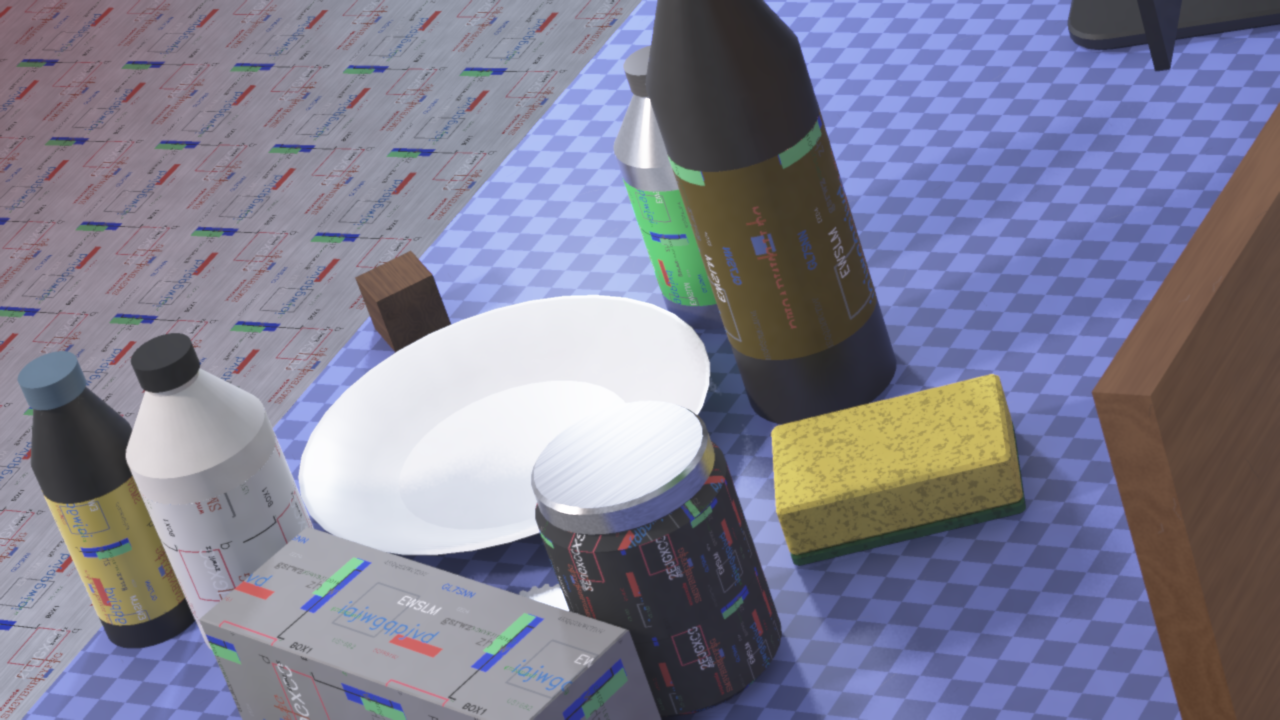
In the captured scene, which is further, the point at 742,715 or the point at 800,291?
the point at 800,291

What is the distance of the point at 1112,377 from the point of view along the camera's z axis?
1.264 m

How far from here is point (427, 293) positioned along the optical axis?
2.161 metres

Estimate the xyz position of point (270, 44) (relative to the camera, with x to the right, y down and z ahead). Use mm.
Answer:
(-405, -346, 4476)

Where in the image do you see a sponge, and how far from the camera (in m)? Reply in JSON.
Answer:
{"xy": [896, 470], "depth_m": 1.888}

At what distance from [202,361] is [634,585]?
2.203m

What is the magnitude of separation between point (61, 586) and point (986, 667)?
6.577ft

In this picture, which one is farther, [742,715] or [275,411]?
[275,411]

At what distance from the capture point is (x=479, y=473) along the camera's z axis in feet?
6.698

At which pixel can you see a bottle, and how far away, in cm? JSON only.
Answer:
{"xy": [208, 473], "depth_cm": 191.3}

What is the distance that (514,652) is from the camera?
1788 mm

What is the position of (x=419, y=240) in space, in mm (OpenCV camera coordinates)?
(-217, -118, 4024)

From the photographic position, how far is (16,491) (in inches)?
151.50

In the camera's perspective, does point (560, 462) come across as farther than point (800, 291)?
No

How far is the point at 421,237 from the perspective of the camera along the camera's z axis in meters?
4.028

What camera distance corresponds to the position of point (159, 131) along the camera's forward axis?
4.380 m

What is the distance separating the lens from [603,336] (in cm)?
209.4

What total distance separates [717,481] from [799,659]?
0.336 ft

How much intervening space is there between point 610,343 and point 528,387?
0.048 meters
